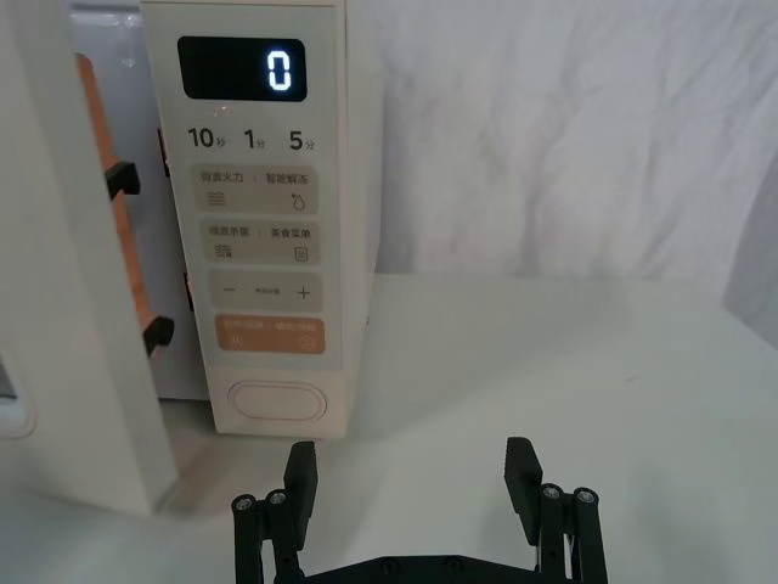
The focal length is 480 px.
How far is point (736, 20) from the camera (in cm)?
50.0
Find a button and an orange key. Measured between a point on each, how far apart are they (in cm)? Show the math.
Button: pixel (276, 399), depth ≈ 28.0 cm
Orange key: pixel (270, 335), depth ≈ 25.9 cm
Offset in the image plane ≈ 3.9 cm
Depth offset = 28.0 − 25.9 = 2.1 cm
Total distance = √(offset in the image plane² + depth offset²) = √(3.9² + 2.1²) = 4.4 cm
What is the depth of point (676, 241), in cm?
60.8
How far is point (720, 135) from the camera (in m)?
0.551
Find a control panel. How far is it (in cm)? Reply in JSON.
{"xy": [261, 207], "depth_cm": 22.6}
